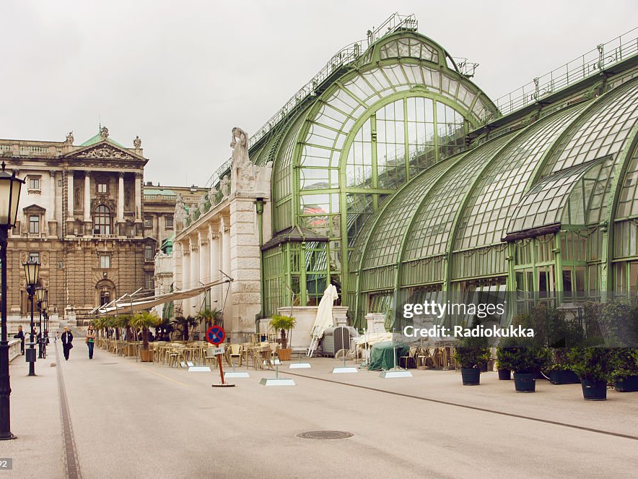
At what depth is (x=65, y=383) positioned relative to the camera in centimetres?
2950

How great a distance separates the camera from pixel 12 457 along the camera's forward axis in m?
13.1

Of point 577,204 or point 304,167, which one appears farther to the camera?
point 304,167

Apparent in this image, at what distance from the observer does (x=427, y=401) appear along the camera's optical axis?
20417 millimetres

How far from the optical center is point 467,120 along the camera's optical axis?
177ft

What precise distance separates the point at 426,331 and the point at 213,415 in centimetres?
1091

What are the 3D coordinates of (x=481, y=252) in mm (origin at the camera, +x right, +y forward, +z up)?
(7215, 35487, -578)

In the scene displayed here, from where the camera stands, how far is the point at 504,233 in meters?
33.9

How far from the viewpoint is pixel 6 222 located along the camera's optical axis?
606 inches

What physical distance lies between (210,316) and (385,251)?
14.2 meters

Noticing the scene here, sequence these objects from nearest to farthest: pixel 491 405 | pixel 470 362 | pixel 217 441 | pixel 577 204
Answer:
1. pixel 217 441
2. pixel 491 405
3. pixel 470 362
4. pixel 577 204

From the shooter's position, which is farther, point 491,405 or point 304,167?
point 304,167

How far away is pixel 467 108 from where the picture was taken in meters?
54.2

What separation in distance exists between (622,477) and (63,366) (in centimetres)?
3620

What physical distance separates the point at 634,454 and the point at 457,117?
4363cm

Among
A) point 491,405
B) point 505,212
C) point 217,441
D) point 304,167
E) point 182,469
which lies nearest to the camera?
point 182,469

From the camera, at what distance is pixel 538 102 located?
4307 cm

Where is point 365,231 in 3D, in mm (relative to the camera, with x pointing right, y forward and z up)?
(2909, 49807, 497)

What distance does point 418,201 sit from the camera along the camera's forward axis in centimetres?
4471

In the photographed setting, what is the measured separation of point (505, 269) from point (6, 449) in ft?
77.5

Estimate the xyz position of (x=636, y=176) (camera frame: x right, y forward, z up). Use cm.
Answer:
(1086, 2726, 215)

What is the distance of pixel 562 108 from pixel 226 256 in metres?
27.1

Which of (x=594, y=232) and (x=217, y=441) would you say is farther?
(x=594, y=232)
